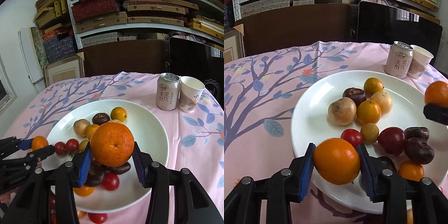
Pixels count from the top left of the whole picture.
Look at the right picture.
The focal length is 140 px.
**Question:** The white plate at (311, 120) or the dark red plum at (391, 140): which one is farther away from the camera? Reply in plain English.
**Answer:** Of the white plate at (311, 120) and the dark red plum at (391, 140), the one farther from the camera is the white plate.

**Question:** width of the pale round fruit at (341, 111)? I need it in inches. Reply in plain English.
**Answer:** The width of the pale round fruit at (341, 111) is 1.6 inches.

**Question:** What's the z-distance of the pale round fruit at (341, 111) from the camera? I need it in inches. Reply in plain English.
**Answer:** The distance from the camera to the pale round fruit at (341, 111) is 7.2 inches.

